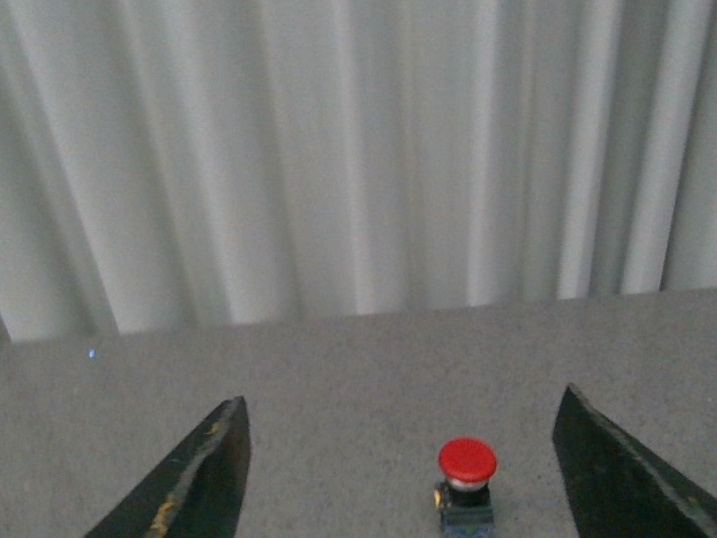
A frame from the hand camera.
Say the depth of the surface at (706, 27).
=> 55.7 cm.
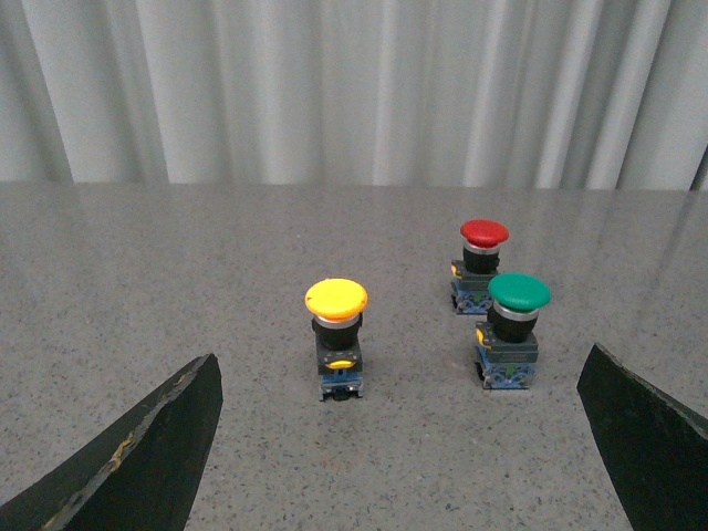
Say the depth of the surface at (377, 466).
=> 25.2 cm.
